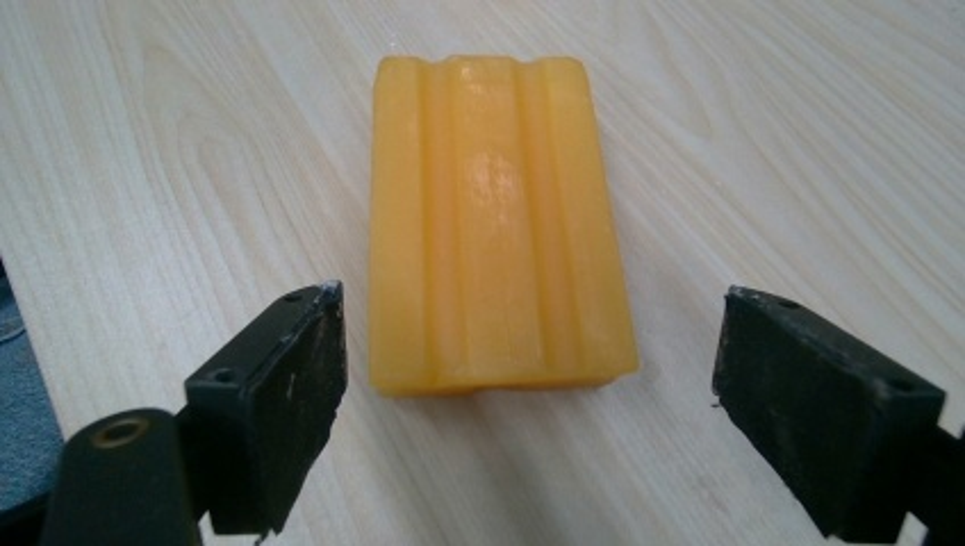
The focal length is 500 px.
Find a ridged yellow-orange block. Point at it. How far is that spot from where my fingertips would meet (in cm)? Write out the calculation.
Where the fingertips would meet: at (520, 301), depth ≈ 11.2 cm
Ridged yellow-orange block: at (501, 312), depth ≈ 13.4 cm
Ahead = object depth − fingertip depth = 13.4 − 11.2 = 2.2 cm
Right of the fingertips ≈ -0.3 cm
Down from the fingertips ≈ 0.4 cm
Total distance = √(ahead² + right² + down²) = √(2.2² + (-0.3)² + 0.4²) = 2.3 cm
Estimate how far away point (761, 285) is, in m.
0.172
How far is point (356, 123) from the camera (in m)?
0.187
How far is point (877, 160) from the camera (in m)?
0.197
